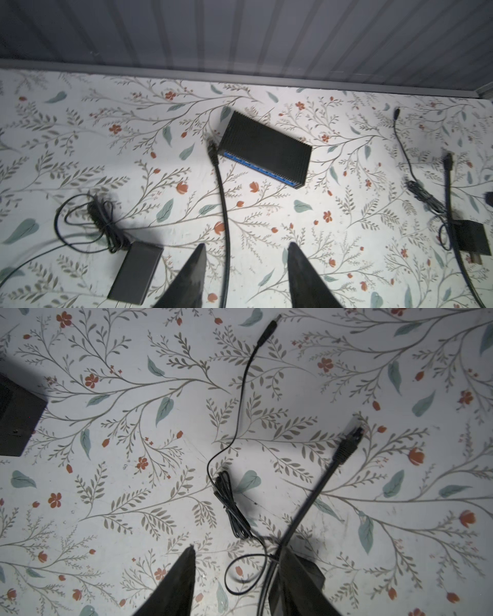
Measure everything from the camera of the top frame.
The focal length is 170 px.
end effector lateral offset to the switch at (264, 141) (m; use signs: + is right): 0.030
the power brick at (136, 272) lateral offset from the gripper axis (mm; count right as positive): -118
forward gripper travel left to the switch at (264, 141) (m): 0.186
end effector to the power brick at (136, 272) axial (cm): 5.4
